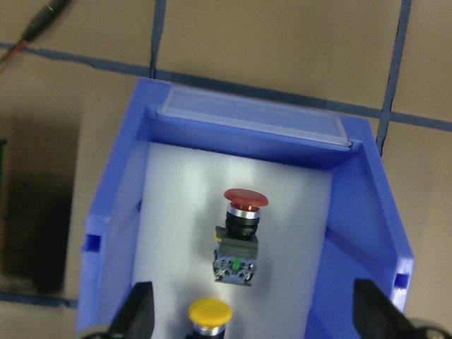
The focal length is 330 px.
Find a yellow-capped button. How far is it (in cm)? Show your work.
Position in the image: (207, 312)
Edge pixels: (188, 313), (232, 313)
Apparent span = 232 - 188 = 44 px
Real span ≈ 3.7 cm
Depth = focal length · real span / apparent span = 330 · 3.7 / 44 = 27.8 cm
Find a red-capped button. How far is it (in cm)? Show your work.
Position in the image: (244, 199)
Edge pixels: (224, 195), (268, 204)
Apparent span = √((268 - 224)² + (204 - 195)²) = 45 px
Real span ≈ 3.7 cm
Depth = focal length · real span / apparent span = 330 · 3.7 / 45 = 27.1 cm
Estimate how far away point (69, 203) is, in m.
0.321
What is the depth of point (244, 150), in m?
0.291
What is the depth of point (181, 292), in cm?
30.7
